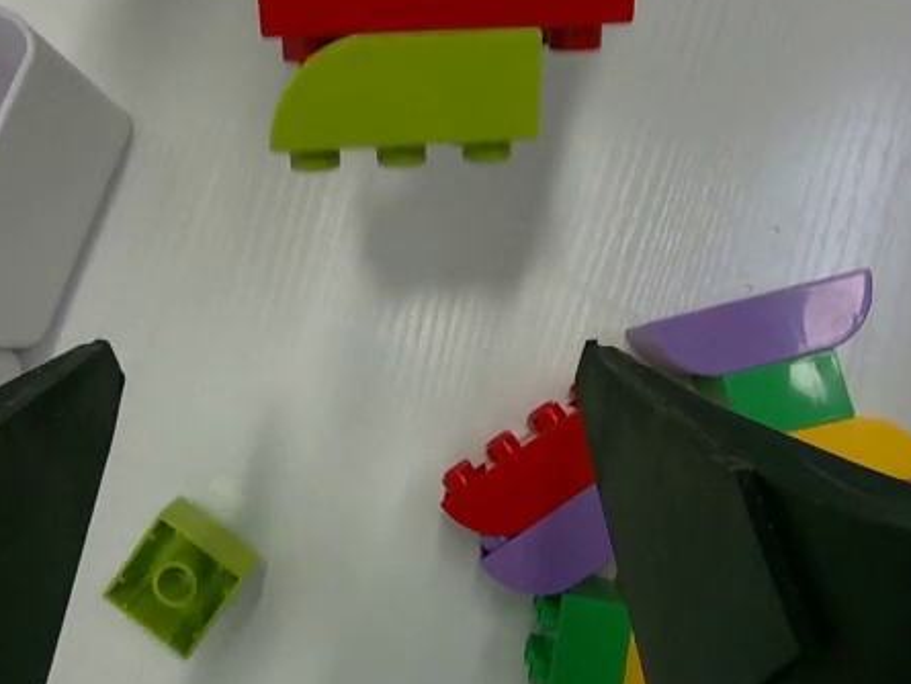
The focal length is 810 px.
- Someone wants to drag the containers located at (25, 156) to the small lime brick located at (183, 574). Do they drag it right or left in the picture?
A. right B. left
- A
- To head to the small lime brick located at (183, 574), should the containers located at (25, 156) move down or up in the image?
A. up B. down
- B
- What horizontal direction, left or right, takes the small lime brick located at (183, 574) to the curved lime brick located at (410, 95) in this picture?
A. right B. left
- A
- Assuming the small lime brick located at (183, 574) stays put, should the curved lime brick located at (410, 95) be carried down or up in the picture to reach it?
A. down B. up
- A
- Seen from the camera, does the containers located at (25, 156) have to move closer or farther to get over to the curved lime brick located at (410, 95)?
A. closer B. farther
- A
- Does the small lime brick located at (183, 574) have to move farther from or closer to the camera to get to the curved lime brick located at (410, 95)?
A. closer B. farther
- A
